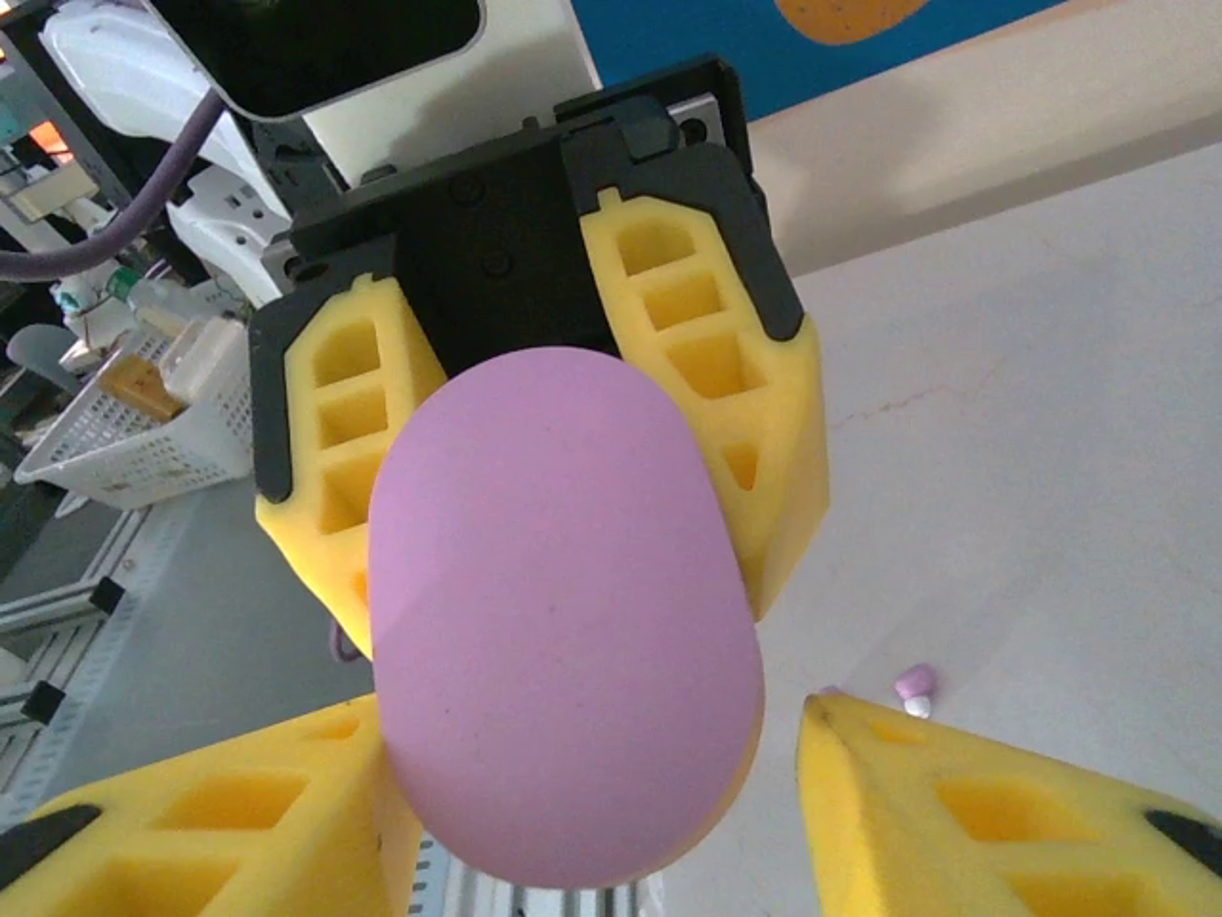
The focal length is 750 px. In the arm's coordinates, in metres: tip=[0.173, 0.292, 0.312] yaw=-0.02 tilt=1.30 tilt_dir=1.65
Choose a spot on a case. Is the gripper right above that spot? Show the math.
Case: pixel (564, 612)
Spot straight below the gripper: (618, 727)
Offset right in the image ≈ 0.004 m
Offset up in the image ≈ -0.001 m
Image right, in the arm's axes = (cos(yaw), sin(yaw)) = (cos(-0.02), sin(-0.02)) = (1.000, -0.020)
Image up, in the arm's axes = (-sin(yaw), cos(yaw)) = (0.020, 1.000)
Move = offset right × image right + offset up × image up = 0.004 × (1.000, -0.020) + (-0.001) × (0.020, 1.000) = (0.004, -0.001) m
Target = tip + move = (0.173, 0.292) + (0.004, -0.001) = (0.177, 0.291) m
Distance to move = √(0.004² + (-0.001)²) = 0.004 m
Lined up (within 0.02 m)? 0.004 < 0.02, so yes
